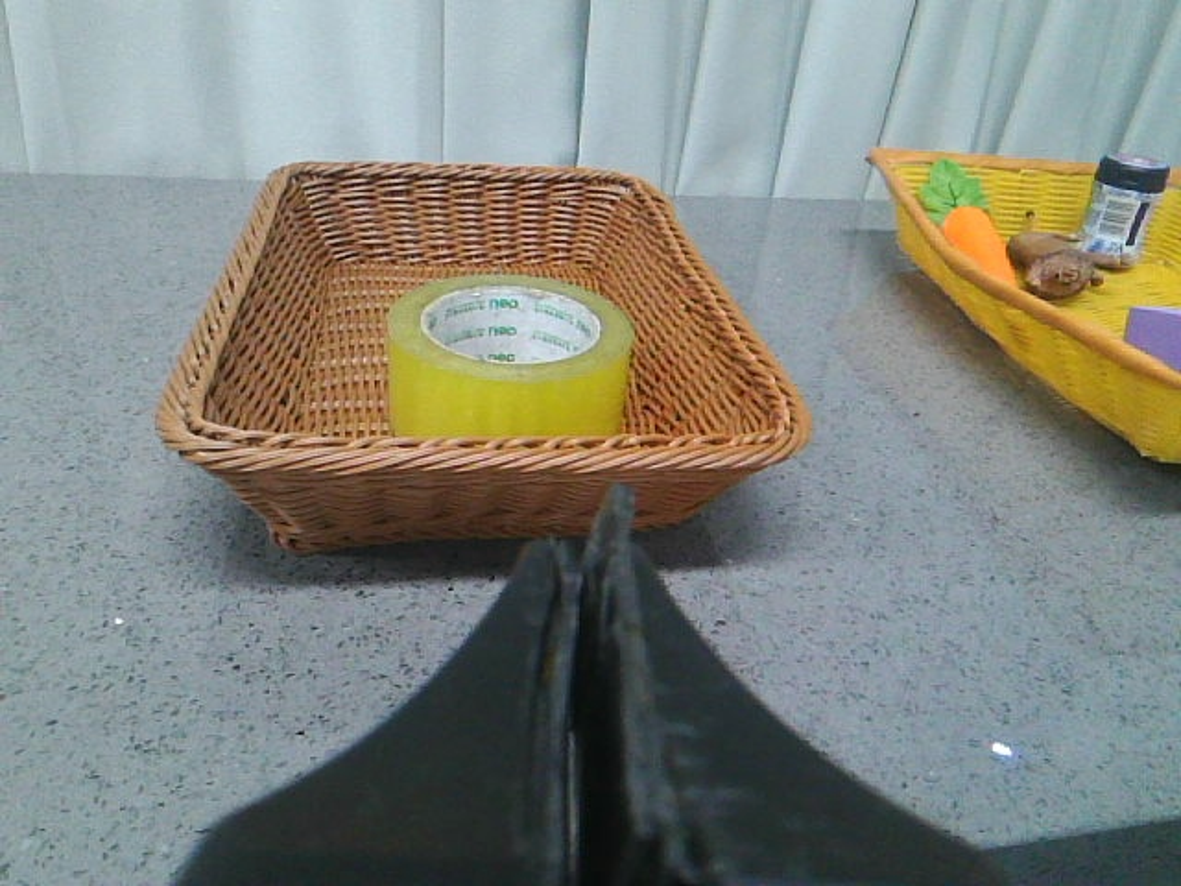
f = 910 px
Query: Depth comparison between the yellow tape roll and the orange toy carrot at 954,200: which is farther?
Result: The orange toy carrot
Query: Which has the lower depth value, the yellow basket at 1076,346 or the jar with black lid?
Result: The yellow basket
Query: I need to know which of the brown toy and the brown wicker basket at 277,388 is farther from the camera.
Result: The brown toy
